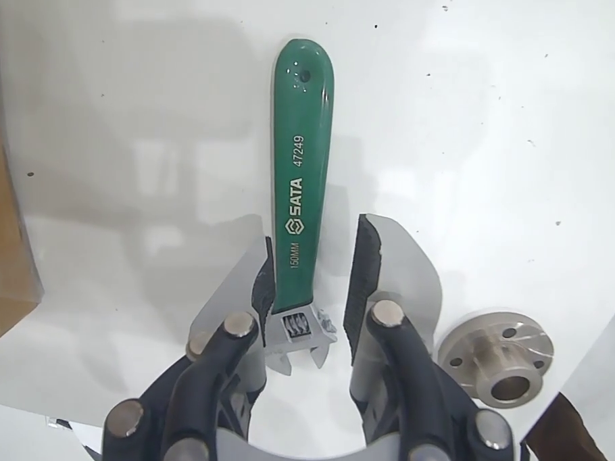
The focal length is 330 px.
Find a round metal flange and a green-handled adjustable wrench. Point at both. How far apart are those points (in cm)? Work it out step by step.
Round metal flange: at (497, 366), depth ≈ 15.2 cm
Green-handled adjustable wrench: at (301, 169), depth ≈ 12.2 cm
Gap across the image ≈ 12.7 cm
Depth gap = 15.2 - 12.2 = 3.0 cm
Total distance = √(gap across the image² + depth gap²) = √(12.7² + 3.0²) = 13.0 cm
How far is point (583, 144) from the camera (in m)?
0.118
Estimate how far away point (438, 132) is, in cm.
12.2
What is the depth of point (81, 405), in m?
0.216
